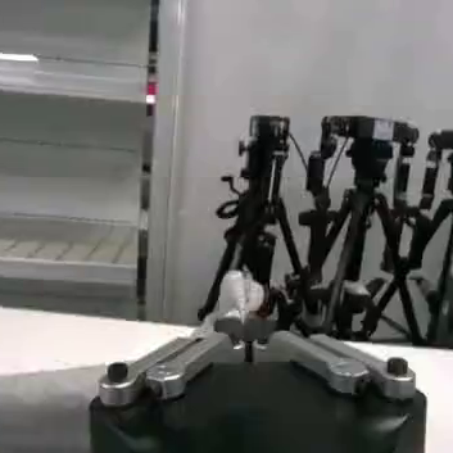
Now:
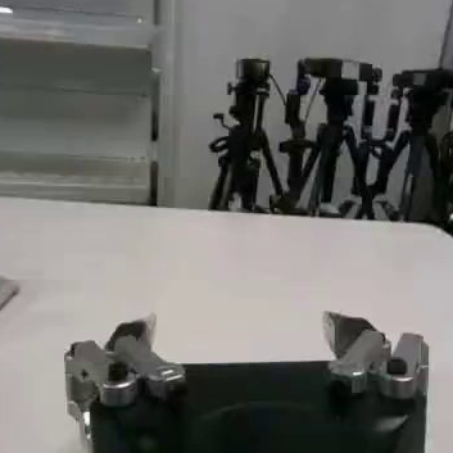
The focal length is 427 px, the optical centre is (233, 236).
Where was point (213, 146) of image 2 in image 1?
[220, 212]
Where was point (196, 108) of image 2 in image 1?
[202, 166]
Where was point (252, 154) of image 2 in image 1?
[266, 228]
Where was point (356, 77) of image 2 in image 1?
[389, 138]
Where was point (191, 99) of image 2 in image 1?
[199, 156]
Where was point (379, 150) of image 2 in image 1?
[413, 220]
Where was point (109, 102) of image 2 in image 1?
[105, 158]
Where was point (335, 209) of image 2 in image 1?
[363, 288]
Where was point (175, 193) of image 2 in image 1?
[177, 260]
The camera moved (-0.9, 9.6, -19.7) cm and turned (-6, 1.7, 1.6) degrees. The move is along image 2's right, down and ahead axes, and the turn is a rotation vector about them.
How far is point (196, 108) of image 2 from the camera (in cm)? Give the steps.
Match in image 1: (202, 166)
Lens distortion: small
With the camera's turn undone = (202, 166) rotated by (6, -1.7, -1.6) degrees = (186, 120)
Disparity in y = 120 - 108 = 12 px
Pixels from centre = 120 - 236 = -116 px
Depth = (focal length * move down - pixels from centre * move ahead) / disparity = (427 * 9.6 - (-116) * (-19.7)) / 12 = (4099.2 - 2285.2) / 12 = 1814 / 12 = 151.2 cm
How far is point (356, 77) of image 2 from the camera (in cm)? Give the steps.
Match in image 1: (389, 138)
Lens distortion: small
With the camera's turn undone = (389, 138) rotated by (6, -1.7, -1.6) degrees = (376, 87)
Disparity in x = 376 - 356 = 20 px
Pixels from centre = 376 - 233 = 143 px
Depth = (focal length * move right - pixels from centre * move ahead) / disparity = (427 * (-0.9) - 143 * (-19.7)) / 20 = (-384.3 - (-2817.1)) / 20 = 2432.8 / 20 = 121.6 cm
